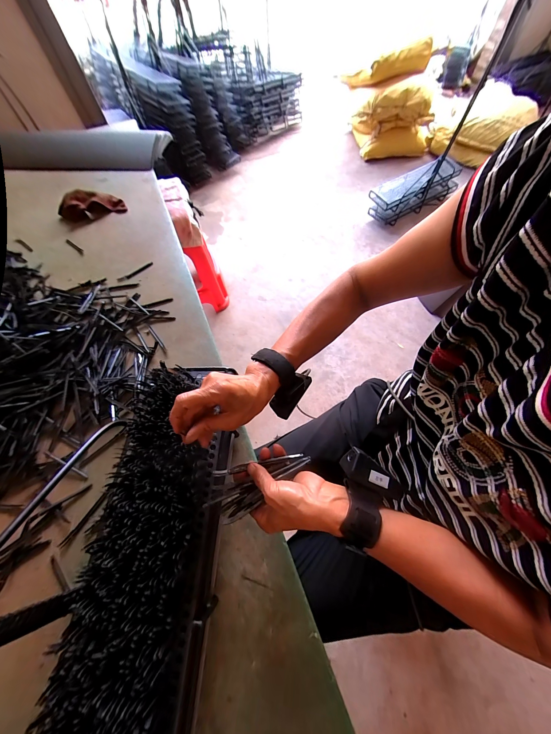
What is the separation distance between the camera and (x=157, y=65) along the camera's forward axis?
127.8cm

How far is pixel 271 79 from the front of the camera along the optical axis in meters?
1.521

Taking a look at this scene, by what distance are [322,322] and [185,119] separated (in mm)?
1621

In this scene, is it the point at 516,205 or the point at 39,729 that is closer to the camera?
the point at 516,205

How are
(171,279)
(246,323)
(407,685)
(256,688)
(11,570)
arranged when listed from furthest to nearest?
(246,323), (407,685), (171,279), (11,570), (256,688)

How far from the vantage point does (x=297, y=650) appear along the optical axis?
32.5cm

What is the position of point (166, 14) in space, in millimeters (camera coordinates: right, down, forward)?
(-558, -1808, 1324)

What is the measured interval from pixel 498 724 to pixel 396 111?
273.2cm

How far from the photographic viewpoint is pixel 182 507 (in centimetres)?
30.8

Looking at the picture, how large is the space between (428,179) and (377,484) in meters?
1.769

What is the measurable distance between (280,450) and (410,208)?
172.9cm

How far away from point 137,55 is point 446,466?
6.981 feet

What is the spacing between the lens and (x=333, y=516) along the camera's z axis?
0.264 metres

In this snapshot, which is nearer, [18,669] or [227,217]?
[18,669]

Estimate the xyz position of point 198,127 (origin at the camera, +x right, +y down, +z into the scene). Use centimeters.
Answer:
(-40.7, -127.4, 137.4)

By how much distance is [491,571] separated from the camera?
24.2 centimetres

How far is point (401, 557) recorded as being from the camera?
0.827 feet

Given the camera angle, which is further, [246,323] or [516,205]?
[246,323]

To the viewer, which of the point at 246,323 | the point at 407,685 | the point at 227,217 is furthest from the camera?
the point at 227,217

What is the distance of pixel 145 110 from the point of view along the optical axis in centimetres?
134.5

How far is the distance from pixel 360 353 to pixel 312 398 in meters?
0.307

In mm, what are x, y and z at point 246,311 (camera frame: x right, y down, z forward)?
(-140, -273, 1266)

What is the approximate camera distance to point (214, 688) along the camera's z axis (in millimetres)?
317
